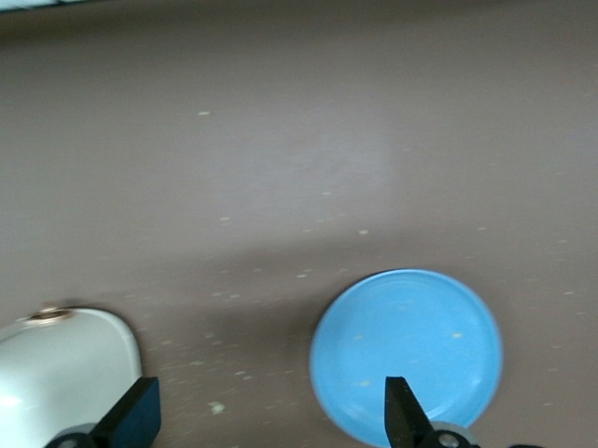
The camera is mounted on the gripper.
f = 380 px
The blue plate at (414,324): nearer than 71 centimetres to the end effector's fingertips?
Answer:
yep
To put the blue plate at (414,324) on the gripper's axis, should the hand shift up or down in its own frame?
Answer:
down
